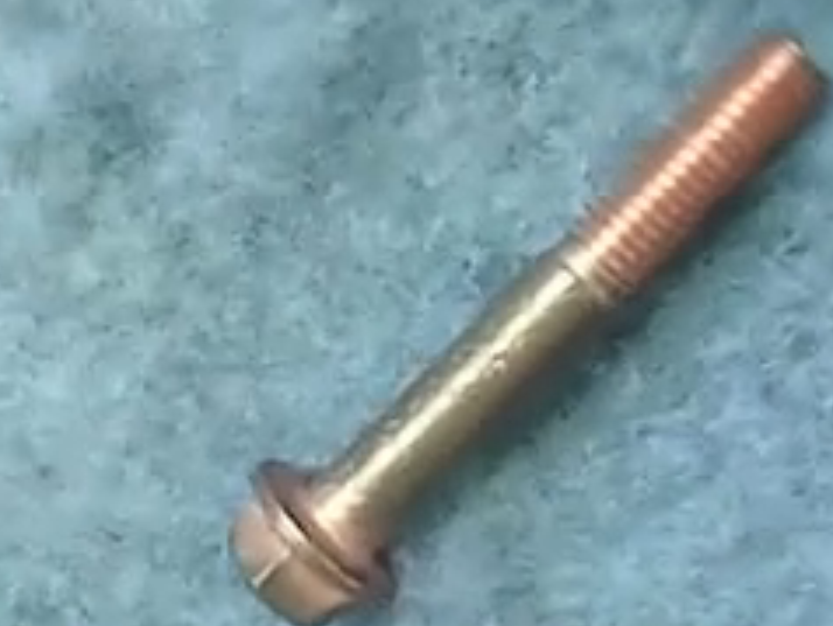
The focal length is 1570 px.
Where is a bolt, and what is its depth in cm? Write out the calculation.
Location: (509, 337)
Edges: (252, 590), (817, 105)
Span in pixels = sqrt((817 - 252)**2 + (590 - 105)**2) = 745 px
Actual span ~ 7.3 cm
Depth = focal length * actual span / span in pixels = 1570 * 7.3 / 745 = 15.4 cm
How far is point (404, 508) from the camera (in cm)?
16.1
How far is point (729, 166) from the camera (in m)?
0.150
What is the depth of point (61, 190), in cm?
16.4
